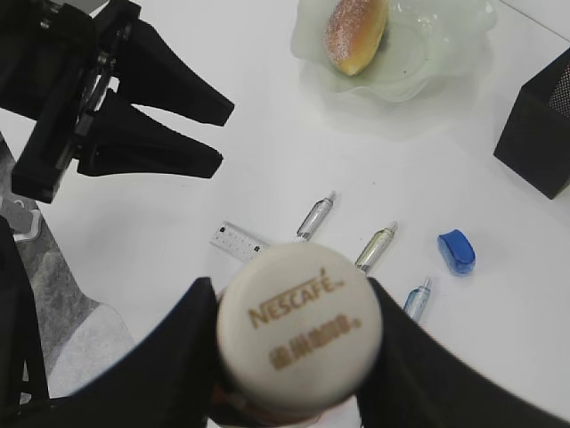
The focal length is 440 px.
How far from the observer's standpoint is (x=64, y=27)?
0.241 metres

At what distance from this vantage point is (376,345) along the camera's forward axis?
8.6 centimetres

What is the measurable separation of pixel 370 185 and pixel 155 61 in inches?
10.77

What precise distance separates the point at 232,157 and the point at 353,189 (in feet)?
0.509

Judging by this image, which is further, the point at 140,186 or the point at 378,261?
the point at 140,186

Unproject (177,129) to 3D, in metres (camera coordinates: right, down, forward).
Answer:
(-0.142, -0.088, 0.572)

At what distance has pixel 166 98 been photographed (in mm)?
296

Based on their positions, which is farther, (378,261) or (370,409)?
(378,261)

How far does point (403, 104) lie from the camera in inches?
20.15

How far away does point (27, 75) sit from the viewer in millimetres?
238

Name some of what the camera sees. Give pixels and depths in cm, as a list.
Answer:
- bread (357,31): 52.3 cm

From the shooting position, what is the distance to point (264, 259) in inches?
3.54

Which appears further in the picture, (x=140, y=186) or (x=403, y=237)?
(x=140, y=186)

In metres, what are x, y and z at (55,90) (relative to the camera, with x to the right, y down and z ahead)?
(-0.124, -0.057, 0.236)

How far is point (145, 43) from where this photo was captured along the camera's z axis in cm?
27.3

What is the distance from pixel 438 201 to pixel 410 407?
0.409m

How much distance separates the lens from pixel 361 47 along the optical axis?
523 millimetres

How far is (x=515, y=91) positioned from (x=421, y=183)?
0.499 ft
